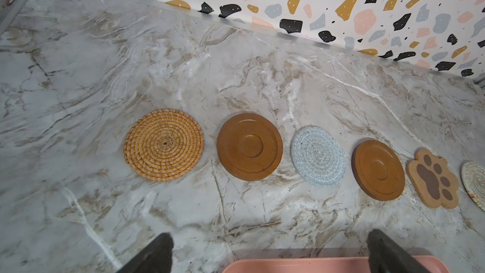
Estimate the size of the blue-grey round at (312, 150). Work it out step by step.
Actual span ≈ 10.9 cm
Edges: (298, 131), (336, 183)
Span in the image = sqrt((336 - 298)^2 + (183 - 131)^2) = 64 px
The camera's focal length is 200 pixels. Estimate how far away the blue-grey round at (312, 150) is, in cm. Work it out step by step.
Depth = focal length * actual span / span in the image = 200 * 10.9 / 64 = 34.1 cm
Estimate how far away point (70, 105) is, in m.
0.288
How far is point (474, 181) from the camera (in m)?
0.436
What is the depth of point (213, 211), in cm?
28.3
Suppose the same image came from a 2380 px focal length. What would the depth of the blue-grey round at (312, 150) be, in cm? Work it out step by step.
Depth = focal length * actual span / span in the image = 2380 * 10.9 / 64 = 405.3 cm
